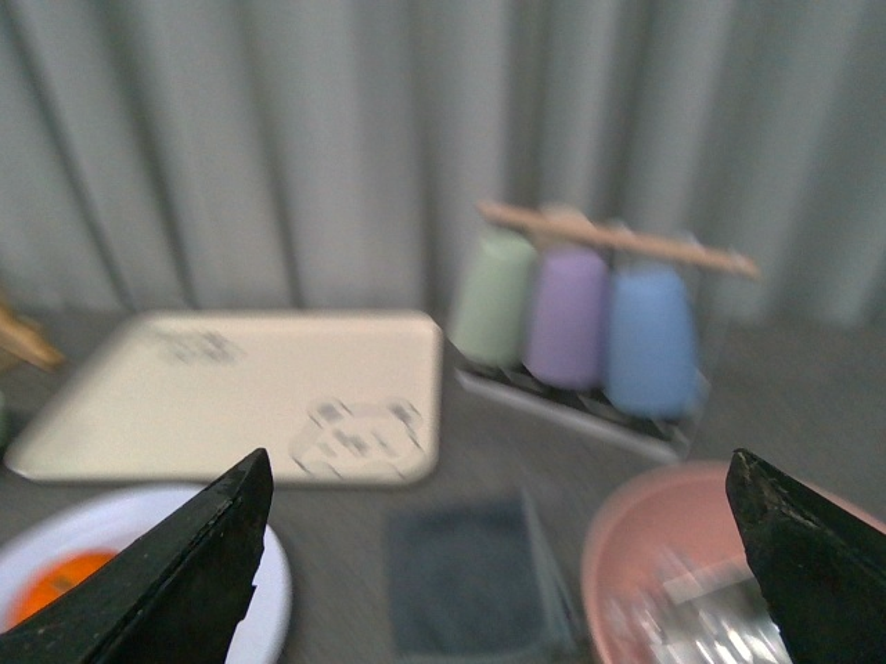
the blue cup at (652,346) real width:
0.070 metres
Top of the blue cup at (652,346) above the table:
0.162 metres
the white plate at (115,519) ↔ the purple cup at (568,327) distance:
0.399 metres
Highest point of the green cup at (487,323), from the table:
0.162 metres
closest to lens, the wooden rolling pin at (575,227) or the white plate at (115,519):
the white plate
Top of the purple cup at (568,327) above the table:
0.161 metres
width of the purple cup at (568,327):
0.067 metres
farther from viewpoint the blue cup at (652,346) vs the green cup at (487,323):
the green cup
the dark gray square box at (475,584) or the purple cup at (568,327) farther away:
the purple cup
